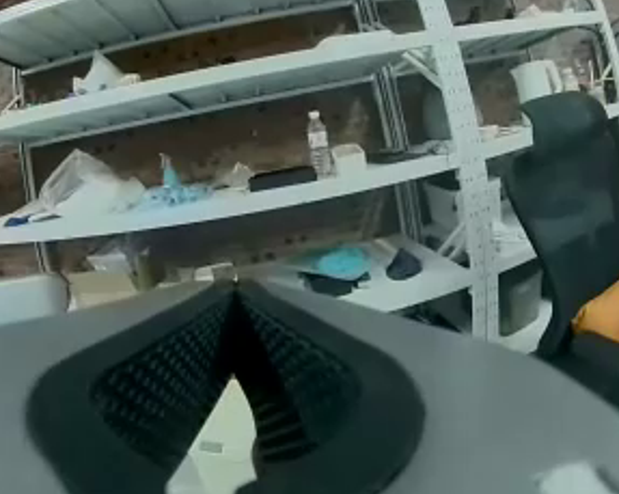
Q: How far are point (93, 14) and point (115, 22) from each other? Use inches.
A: approx 5 inches
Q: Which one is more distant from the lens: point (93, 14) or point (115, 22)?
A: Point (115, 22) is more distant.
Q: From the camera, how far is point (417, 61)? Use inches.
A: It's roughly 42 inches from the lens.
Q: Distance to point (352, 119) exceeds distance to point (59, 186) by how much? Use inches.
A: Point (352, 119) is 23 inches farther back.
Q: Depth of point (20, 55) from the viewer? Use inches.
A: I'd say 38 inches.
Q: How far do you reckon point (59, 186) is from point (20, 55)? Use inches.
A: Just about 32 inches.
